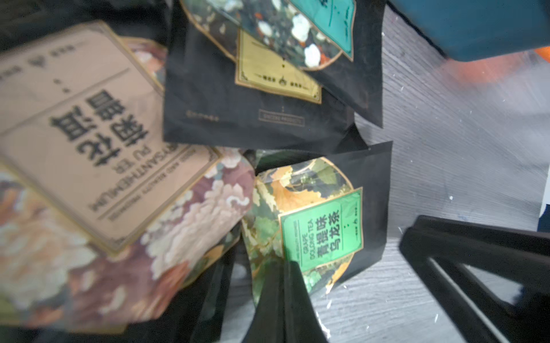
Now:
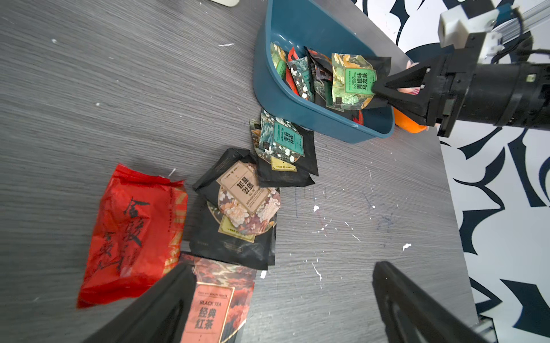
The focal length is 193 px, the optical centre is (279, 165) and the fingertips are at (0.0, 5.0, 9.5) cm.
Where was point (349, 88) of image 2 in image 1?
out of view
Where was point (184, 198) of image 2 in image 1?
out of view
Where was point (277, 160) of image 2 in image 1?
[260, 52]
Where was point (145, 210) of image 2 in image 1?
out of view
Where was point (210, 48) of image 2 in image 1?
out of view
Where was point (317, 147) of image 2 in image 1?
[385, 52]
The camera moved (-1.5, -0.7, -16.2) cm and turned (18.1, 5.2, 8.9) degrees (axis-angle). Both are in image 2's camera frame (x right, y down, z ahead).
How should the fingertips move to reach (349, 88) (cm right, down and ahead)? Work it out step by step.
Match in image 1: out of view, so can't triangulate
Estimated depth ≈ 26.7 cm
Right of the camera ≈ 9.6 cm
Down from the camera ≈ -10.1 cm
Offset = (right, down, depth) − fingertips = (9.6, -10.1, 26.7) − (0.0, 5.0, 9.5) = (9.6, -15.1, 17.2) cm
Between the fingers? no
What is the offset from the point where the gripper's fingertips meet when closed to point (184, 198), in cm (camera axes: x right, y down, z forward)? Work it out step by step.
Match in image 1: out of view, so can't triangulate
Estimated depth ≈ 17.0 cm
Right of the camera ≈ -8.4 cm
Down from the camera ≈ 2.7 cm
Offset = (right, down, depth) − fingertips = (-8.4, 2.7, 17.0) − (0.0, 5.0, 9.5) = (-8.4, -2.3, 7.5) cm
Between the fingers? no
